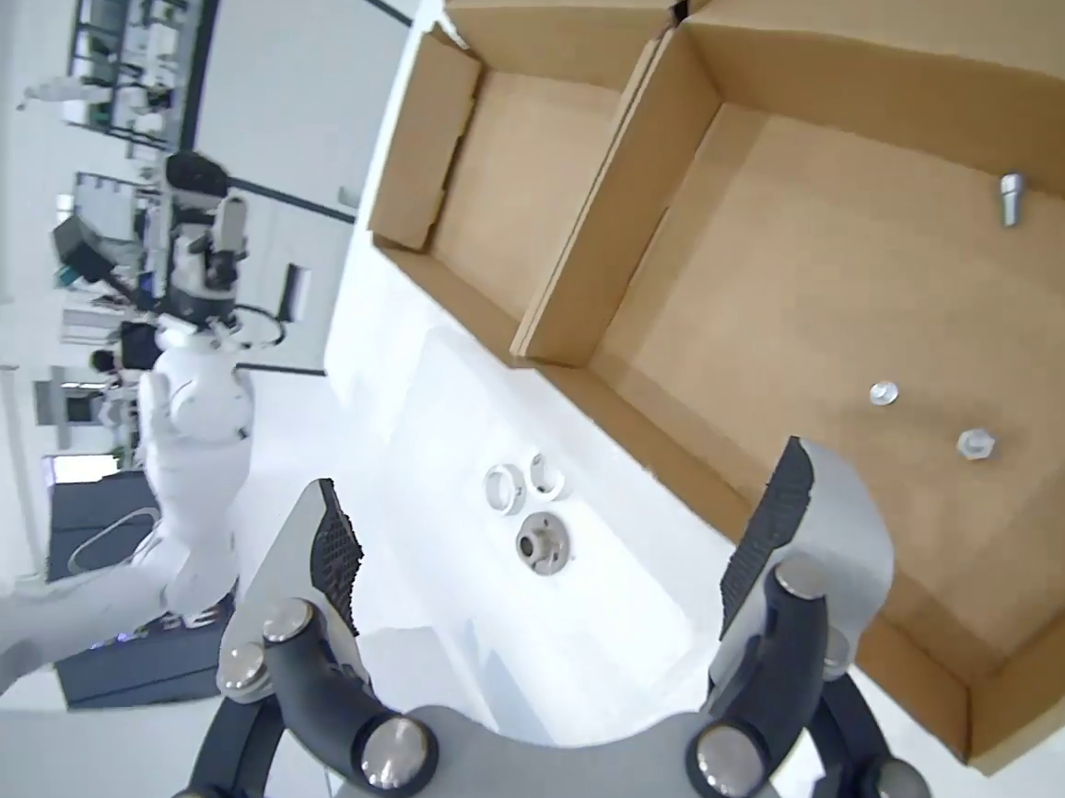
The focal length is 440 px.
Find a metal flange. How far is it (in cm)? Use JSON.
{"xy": [544, 541], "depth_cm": 37.4}
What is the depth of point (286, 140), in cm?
76.1
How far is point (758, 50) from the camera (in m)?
0.210
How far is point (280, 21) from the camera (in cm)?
66.3
